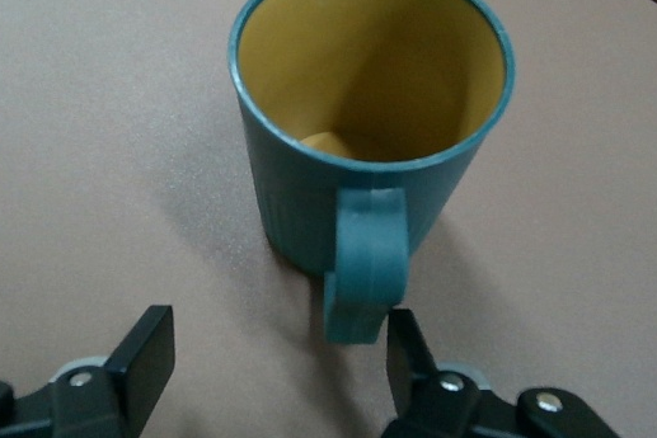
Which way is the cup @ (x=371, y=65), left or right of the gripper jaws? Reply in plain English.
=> Horizontally, the cup @ (x=371, y=65) is offset from the gripper to the right.
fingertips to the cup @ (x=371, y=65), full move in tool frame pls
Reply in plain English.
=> Measured from the fingertips in the gripper's frame, the cup @ (x=371, y=65) lies 34 mm to the right, 96 mm up and 42 mm forward.
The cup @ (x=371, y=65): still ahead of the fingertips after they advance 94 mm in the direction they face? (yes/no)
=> No.
